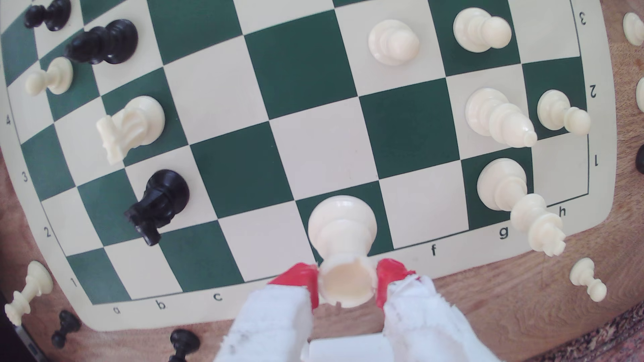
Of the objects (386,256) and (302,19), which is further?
(386,256)

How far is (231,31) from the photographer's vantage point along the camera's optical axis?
15.0 centimetres

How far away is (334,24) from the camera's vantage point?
151mm

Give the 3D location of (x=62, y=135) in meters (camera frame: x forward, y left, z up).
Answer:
(0.163, 0.141, 0.028)

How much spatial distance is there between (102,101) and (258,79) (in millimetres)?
77

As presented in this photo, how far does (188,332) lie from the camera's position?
8.47 inches

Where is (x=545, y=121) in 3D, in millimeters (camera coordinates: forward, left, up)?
(166, -95, 31)

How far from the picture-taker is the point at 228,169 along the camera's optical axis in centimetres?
17.6

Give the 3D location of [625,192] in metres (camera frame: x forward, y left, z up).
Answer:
(0.190, -0.173, -0.002)

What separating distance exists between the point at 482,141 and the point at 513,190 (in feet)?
0.086

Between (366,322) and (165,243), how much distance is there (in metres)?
0.114

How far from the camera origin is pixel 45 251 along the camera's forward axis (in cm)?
19.2

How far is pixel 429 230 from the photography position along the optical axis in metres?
0.192

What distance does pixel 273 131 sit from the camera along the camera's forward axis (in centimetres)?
16.9

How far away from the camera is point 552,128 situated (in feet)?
0.548

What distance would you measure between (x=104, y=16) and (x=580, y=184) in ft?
0.822

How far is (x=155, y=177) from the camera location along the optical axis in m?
0.170

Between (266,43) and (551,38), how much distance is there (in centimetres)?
12.6

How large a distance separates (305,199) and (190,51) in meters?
0.083

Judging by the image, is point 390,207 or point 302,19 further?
point 390,207
